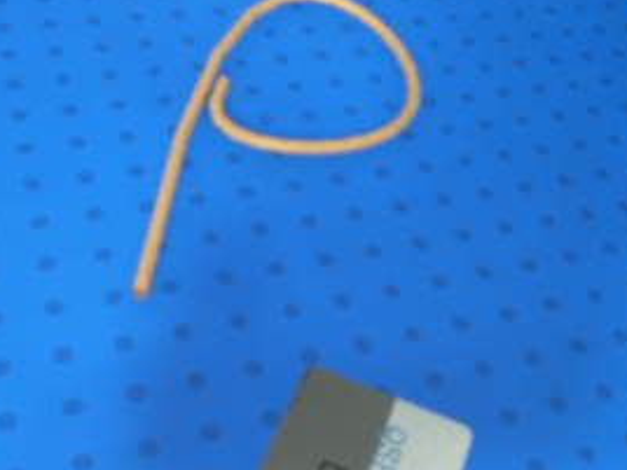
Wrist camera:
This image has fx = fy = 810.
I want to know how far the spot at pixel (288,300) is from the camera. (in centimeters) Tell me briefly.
About 26.4 centimetres.
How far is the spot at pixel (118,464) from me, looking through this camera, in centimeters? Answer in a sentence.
The spot at pixel (118,464) sits about 21.9 centimetres away.
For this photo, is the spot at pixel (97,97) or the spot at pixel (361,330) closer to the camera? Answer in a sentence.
It's the spot at pixel (361,330).
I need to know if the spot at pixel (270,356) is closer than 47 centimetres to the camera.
Yes.
